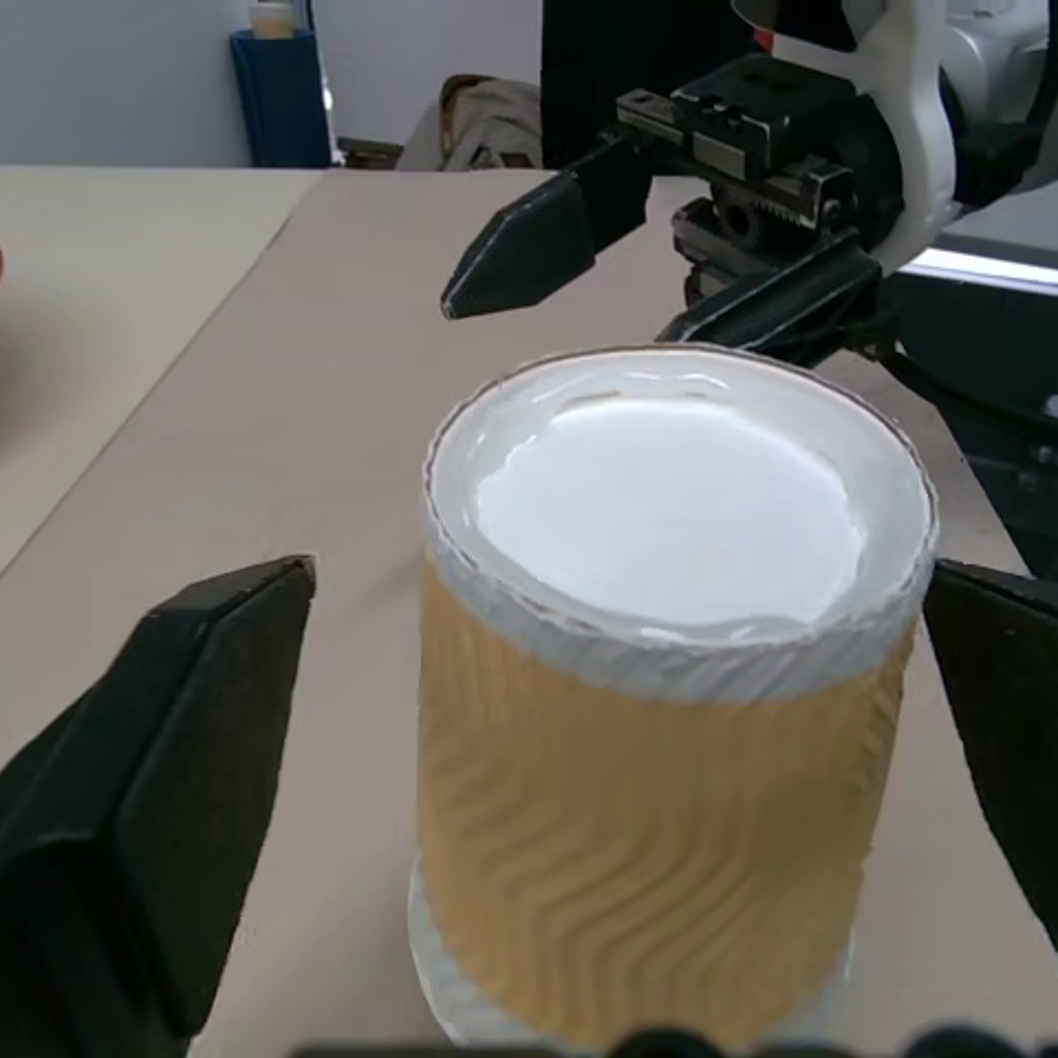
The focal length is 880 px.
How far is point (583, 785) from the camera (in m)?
0.100
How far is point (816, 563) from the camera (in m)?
0.100
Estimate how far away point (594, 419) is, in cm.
12.3
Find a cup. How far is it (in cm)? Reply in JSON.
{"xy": [679, 552], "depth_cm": 10.2}
